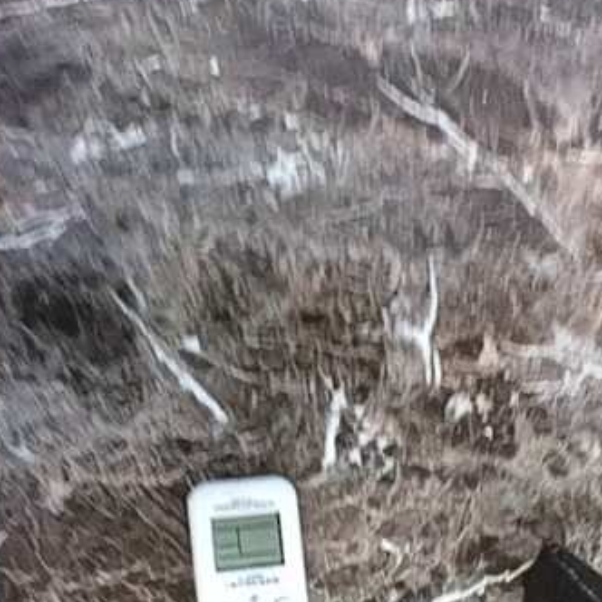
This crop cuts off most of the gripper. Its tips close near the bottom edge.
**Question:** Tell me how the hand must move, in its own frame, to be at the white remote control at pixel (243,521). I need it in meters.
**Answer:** left 0.006, down 0.121 and forward 0.129

